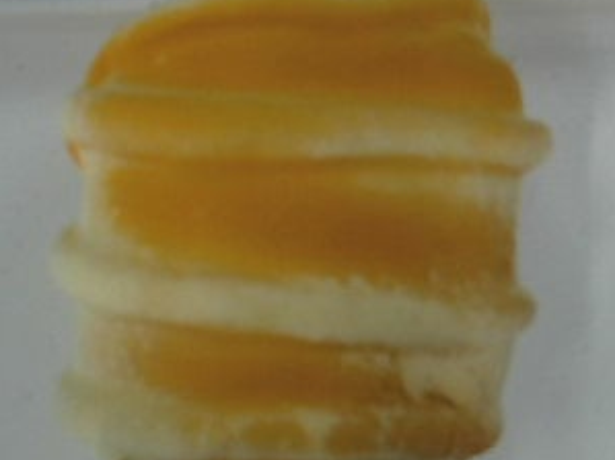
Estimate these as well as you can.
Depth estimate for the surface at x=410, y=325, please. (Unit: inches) roughly 4.7 in
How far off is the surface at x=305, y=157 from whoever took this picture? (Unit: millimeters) roughly 117 mm
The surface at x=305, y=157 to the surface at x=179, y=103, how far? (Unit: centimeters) roughly 1.7 cm
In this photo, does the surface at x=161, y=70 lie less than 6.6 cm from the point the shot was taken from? no
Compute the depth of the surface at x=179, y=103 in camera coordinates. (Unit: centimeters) roughly 11.7 cm
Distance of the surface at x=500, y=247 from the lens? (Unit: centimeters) roughly 12.5 cm
